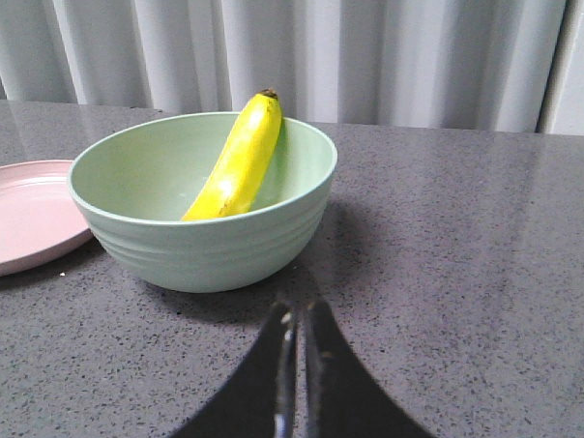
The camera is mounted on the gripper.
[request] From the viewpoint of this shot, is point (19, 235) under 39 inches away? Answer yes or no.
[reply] Yes
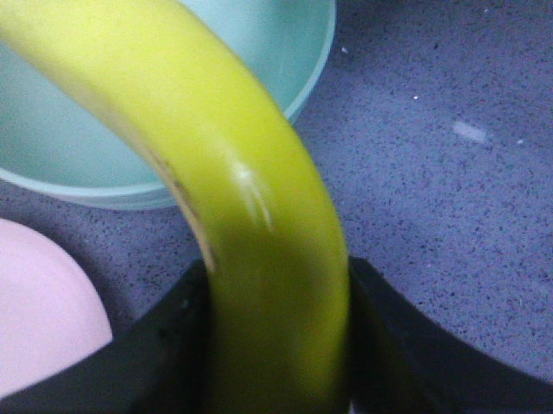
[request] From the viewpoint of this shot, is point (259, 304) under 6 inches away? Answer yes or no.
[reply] Yes
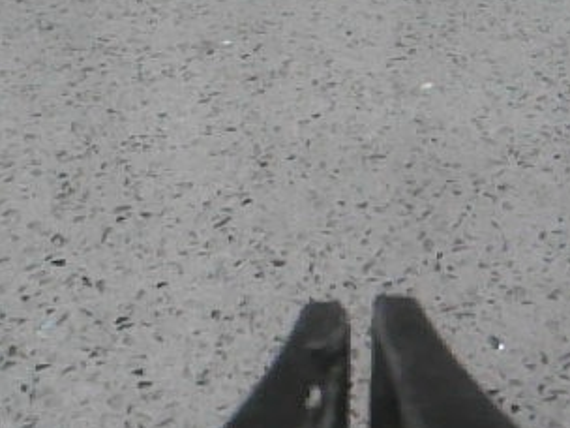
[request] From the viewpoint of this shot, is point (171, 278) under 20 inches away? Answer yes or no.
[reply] Yes
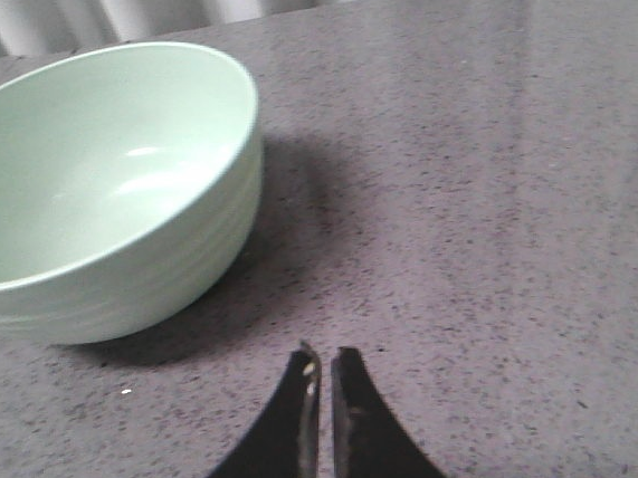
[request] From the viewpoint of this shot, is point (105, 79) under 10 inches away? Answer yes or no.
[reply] No
